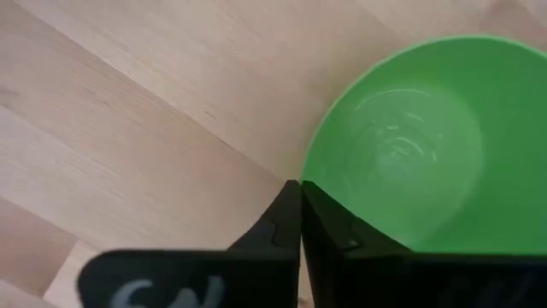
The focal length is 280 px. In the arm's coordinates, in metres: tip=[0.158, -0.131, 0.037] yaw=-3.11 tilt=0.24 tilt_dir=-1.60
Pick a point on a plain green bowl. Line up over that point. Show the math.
Plain green bowl: pixel (428, 152)
Going straight down, the gripper lands at: (291, 178)
Offset right in the picture ≈ 0.073 m
Offset up in the picture ≈ 0.015 m
Picture right, in the arm's axes = (cos(yaw), sin(yaw)) = (cos(-3.11), sin(-3.11)) = (-1.000, -0.032)
Picture up, in the arm's axes = (-sin(yaw), cos(yaw)) = (0.032, -1.000)
Move = offset right × picture right + offset up × picture up = 0.073 × (-1.000, -0.032) + 0.015 × (0.032, -1.000) = (-0.073, -0.017) m
Target = tip + move = (0.158, -0.131) + (-0.073, -0.017) = (0.085, -0.148) m
Length of the move = √((-0.073)² + (-0.017)²) = 0.075 m
Lined up already (within 0.02 m)? 0.075 ≥ 0.02, so no
